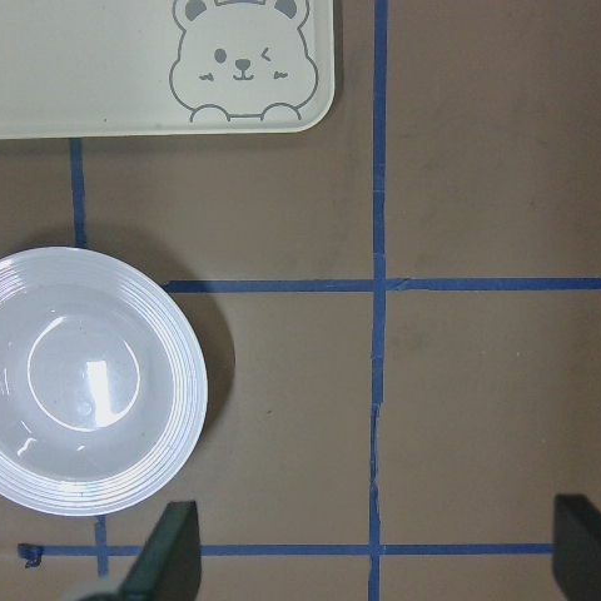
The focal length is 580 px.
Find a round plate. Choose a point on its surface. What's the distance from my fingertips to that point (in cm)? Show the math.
Where the fingertips would meet: at (373, 514), depth ≈ 16.0 cm
Round plate: at (69, 378), depth ≈ 48.9 cm
Ahead = object depth - fingertip depth = 48.9 - 16.0 = 32.9 cm
Right of the fingertips ≈ -23.5 cm
Down from the fingertips ≈ 1.0 cm
Total distance = √(ahead² + right² + down²) = √(32.9² + (-23.5)² + 1.0²) = 40.4 cm
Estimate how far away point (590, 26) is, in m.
0.448
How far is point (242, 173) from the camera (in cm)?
46.6
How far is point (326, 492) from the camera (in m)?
0.510
